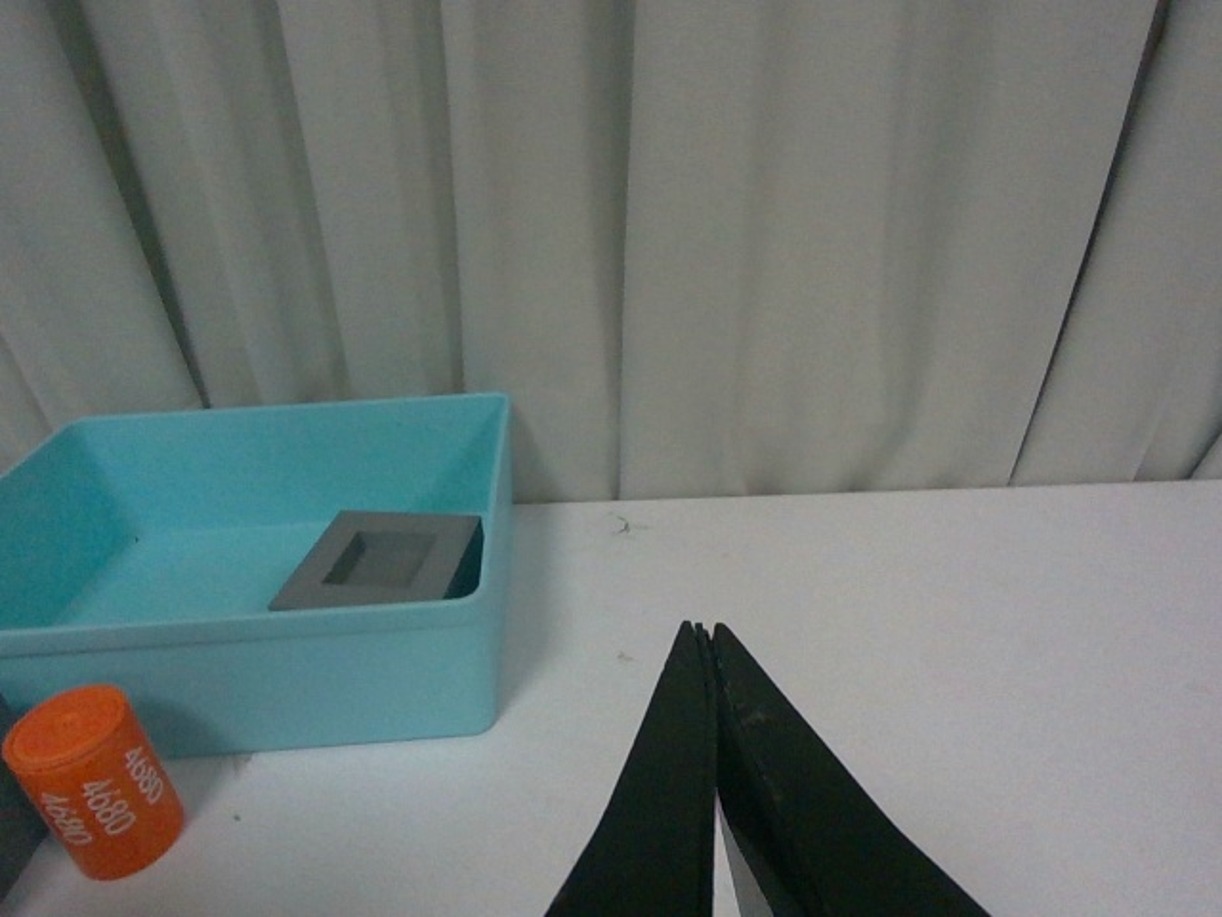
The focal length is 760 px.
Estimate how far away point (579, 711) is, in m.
0.43
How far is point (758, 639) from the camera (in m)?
0.48
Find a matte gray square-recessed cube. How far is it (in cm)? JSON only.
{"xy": [375, 558], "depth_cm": 44.1}
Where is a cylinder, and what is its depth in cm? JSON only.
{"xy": [79, 753], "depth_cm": 31.7}
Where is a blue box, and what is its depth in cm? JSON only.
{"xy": [155, 530], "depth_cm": 59.1}
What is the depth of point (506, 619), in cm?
50.1
